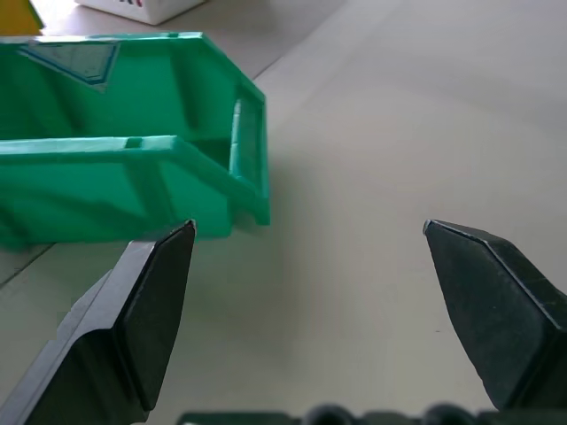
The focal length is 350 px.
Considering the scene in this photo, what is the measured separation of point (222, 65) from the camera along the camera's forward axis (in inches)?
8.79

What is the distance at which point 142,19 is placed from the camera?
386 millimetres

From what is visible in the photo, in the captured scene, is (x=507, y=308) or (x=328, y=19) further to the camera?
(x=328, y=19)

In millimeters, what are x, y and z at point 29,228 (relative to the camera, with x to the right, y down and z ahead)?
(-143, 8, 194)

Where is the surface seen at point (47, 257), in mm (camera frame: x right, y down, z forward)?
(-136, 25, 199)

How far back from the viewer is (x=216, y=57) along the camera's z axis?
219mm

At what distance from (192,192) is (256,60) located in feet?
0.760

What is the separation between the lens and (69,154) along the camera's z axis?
0.145 metres

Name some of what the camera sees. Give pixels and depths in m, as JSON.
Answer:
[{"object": "bin", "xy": [116, 167], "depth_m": 0.157}]

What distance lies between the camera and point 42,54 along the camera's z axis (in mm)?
208

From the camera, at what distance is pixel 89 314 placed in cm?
6.2

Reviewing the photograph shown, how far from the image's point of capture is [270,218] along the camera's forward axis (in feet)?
0.721

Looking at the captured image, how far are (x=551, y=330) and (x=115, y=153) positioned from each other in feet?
0.500

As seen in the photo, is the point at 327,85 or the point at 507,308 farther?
the point at 327,85

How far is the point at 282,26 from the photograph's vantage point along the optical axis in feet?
1.344

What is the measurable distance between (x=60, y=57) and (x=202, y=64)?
0.279 feet

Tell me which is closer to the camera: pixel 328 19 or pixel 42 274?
pixel 42 274

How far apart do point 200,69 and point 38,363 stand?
205mm
